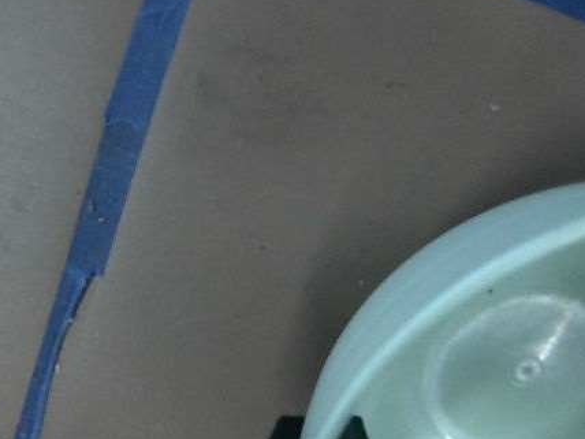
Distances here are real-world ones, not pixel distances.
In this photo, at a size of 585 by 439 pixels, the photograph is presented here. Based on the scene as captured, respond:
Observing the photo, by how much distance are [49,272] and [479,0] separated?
123 millimetres

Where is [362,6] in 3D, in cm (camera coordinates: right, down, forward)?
(1.6, -4.8, 14.5)

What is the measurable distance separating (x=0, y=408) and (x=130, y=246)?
6.1cm

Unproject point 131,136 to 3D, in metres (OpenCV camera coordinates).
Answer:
(-0.039, -0.020, 0.152)

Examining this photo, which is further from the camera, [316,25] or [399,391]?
[399,391]

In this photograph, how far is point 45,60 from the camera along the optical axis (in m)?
0.15

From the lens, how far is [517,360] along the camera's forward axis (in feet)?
0.56

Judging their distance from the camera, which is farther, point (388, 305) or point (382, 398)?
point (382, 398)

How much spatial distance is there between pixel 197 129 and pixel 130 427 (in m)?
0.09

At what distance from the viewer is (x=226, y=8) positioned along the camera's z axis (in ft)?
0.47

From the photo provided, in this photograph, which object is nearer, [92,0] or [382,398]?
[92,0]

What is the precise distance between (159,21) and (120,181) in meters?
0.04

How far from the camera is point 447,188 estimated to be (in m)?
0.16

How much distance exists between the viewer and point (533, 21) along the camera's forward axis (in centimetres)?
14.7

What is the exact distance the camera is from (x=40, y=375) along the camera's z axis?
170 mm

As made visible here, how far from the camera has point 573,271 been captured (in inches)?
6.20

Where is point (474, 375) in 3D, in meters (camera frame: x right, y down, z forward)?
(0.048, 0.041, 0.171)

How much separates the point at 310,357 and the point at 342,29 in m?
0.08

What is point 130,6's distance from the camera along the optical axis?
14.3 centimetres

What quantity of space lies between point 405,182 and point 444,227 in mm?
16

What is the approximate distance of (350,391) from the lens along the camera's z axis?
132 millimetres
